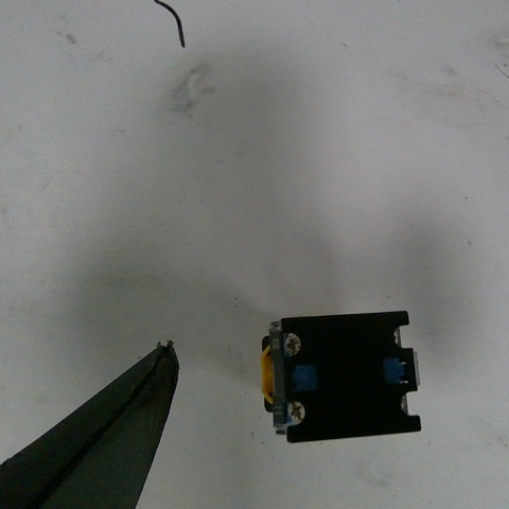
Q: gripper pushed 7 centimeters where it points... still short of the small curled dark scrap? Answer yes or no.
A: yes
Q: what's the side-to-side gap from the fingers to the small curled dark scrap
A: left by 7.0 centimeters
